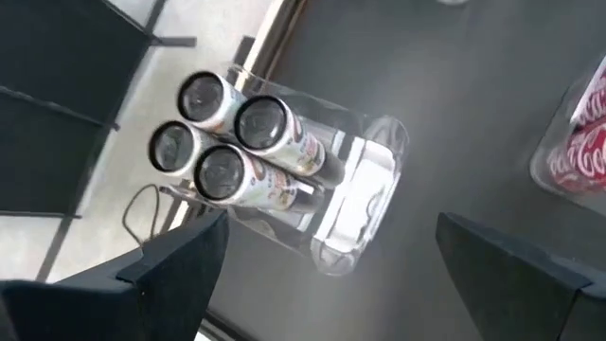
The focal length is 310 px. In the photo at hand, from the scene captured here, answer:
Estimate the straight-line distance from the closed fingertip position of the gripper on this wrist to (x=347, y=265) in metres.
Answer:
0.309

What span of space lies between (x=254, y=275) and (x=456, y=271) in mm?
378

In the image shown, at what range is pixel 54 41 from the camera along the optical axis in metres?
1.287

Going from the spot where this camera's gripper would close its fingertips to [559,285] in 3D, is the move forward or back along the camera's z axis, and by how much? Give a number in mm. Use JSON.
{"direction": "back", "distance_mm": 48}

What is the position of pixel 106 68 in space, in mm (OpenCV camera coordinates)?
(-1005, -528, 1528)

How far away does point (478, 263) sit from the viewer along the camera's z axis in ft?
0.277

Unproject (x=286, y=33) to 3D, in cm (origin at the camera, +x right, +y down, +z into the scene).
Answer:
(-3.0, -21.6, 47.2)

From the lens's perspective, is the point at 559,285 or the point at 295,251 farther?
the point at 295,251

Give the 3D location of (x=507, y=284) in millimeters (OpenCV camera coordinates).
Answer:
(49, 27, 75)

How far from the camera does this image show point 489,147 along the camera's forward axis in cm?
37.0

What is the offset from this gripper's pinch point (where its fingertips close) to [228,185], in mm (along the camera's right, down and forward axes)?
(-82, -8, 175)

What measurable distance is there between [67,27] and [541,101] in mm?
1702

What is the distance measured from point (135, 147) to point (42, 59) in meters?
0.525

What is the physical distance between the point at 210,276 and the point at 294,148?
219mm

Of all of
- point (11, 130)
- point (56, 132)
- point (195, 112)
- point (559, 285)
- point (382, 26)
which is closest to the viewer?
point (559, 285)

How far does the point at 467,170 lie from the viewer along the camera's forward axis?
37.3cm

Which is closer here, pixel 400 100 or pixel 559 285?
pixel 559 285

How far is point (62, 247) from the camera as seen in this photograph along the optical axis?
168.5 cm

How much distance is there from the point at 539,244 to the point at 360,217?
202mm

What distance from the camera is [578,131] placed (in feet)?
0.962

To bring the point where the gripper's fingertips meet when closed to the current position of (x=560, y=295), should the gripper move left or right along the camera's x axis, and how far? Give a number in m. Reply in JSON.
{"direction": "right", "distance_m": 0.041}

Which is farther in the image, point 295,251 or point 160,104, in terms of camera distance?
point 160,104

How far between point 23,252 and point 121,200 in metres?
0.770

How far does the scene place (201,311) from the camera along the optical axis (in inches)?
3.42

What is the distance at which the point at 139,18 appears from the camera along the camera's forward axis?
1.725 meters

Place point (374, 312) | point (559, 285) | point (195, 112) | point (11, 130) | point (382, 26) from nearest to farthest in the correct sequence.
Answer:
point (559, 285) < point (195, 112) < point (374, 312) < point (382, 26) < point (11, 130)

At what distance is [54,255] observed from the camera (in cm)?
169.5
